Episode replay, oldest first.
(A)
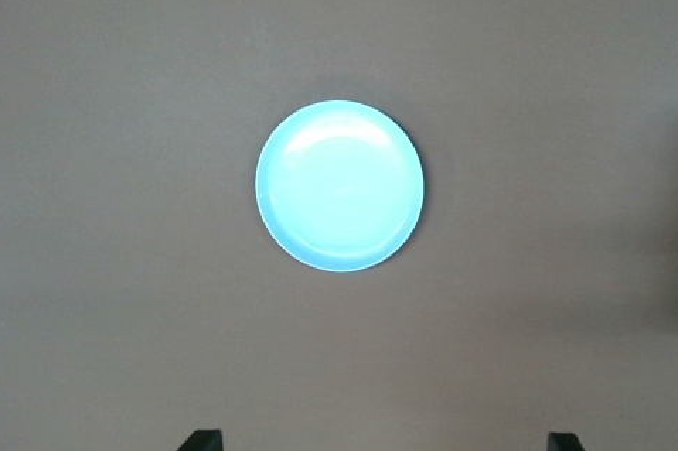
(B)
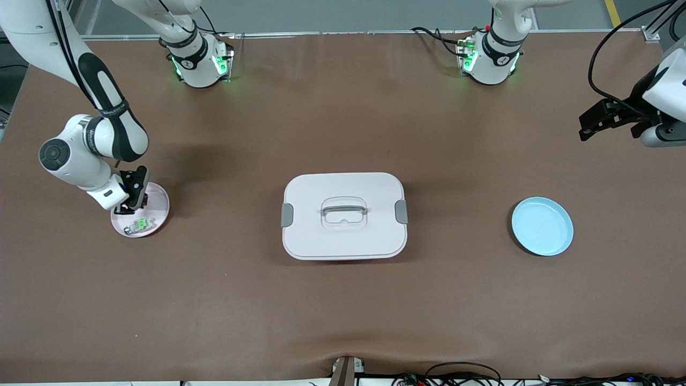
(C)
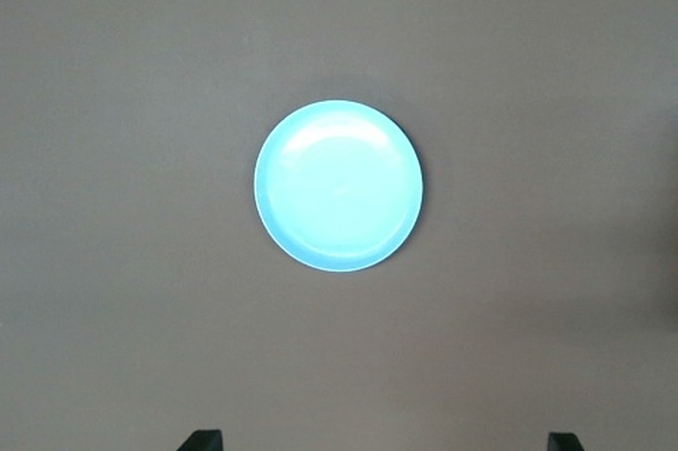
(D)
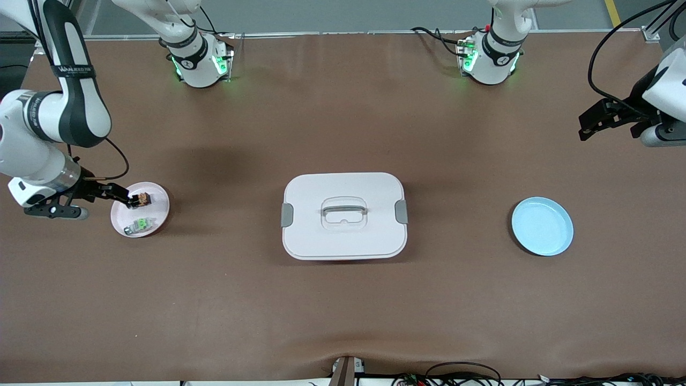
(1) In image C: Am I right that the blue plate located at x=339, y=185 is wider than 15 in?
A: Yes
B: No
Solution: B
